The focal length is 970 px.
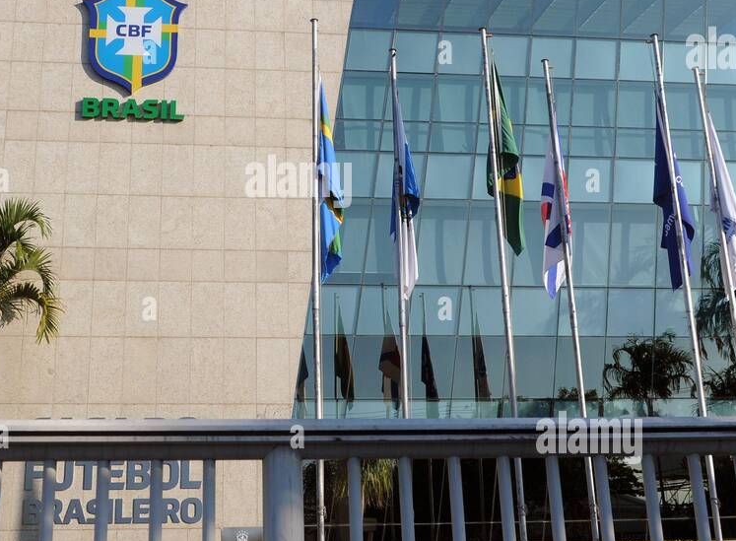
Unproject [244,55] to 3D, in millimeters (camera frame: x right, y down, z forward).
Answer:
(-3312, -5781, 25850)

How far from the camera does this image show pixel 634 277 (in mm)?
26255

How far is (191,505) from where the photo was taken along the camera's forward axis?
21.9m

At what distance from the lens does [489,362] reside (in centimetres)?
2500

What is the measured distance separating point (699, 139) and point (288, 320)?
12478mm

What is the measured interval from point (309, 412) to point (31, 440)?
2091cm

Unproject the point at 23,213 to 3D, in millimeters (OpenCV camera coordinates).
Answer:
(-8027, -1324, 22165)

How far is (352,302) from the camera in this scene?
81.3ft

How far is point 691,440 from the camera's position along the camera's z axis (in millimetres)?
3319

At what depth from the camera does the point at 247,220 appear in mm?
24655

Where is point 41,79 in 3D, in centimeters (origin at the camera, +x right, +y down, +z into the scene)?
(-855, -501, 2485)

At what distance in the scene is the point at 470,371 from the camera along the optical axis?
81.4 feet

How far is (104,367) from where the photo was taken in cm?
2317

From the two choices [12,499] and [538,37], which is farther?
[538,37]

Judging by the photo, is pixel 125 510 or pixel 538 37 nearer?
pixel 125 510

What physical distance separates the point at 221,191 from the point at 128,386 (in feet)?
17.8

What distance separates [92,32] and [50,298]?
24.9 feet

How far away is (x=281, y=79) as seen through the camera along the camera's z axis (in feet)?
84.8

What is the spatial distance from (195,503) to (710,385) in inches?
533

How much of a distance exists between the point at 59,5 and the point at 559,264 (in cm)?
1543
